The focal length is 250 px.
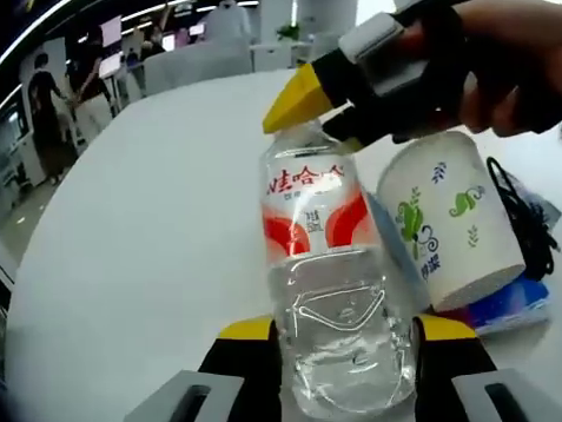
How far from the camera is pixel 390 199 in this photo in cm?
12.9

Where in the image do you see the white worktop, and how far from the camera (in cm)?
(138, 264), 18.5 cm

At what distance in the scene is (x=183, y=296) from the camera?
0.160 m

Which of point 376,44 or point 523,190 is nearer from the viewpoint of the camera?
point 376,44

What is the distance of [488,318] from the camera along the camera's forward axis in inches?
3.56

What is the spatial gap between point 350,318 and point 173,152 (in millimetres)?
335

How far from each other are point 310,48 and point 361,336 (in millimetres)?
3210

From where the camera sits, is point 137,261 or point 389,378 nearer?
point 389,378

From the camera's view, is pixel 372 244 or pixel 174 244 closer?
pixel 372 244

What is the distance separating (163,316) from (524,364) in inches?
9.60

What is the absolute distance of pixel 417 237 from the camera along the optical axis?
10.5cm

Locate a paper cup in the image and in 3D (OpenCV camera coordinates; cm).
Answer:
(456, 217), at (7.5, 0.3, 8.9)

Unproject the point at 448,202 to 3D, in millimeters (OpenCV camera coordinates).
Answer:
(75, -4, 94)

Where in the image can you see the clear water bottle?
(332,299)

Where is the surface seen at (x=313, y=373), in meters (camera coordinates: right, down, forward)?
(0.010, 0.064, 0.084)

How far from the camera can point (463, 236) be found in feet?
0.275

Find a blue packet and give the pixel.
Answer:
(515, 305)

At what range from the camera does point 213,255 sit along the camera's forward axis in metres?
0.187

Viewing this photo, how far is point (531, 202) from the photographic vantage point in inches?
6.39

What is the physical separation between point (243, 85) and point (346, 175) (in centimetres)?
64.4

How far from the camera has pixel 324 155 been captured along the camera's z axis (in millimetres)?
121
